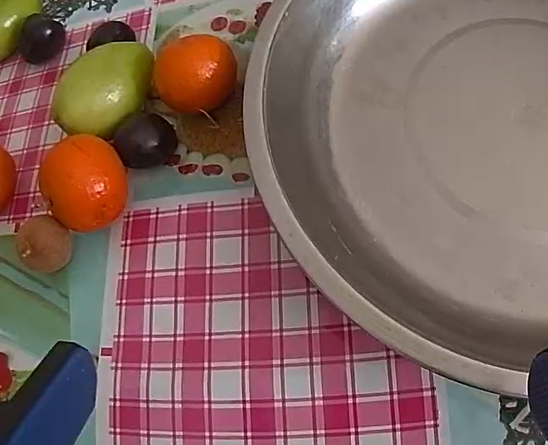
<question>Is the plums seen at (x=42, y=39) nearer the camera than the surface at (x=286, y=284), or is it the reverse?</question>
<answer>The surface at (x=286, y=284).</answer>
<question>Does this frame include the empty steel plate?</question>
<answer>Yes.</answer>
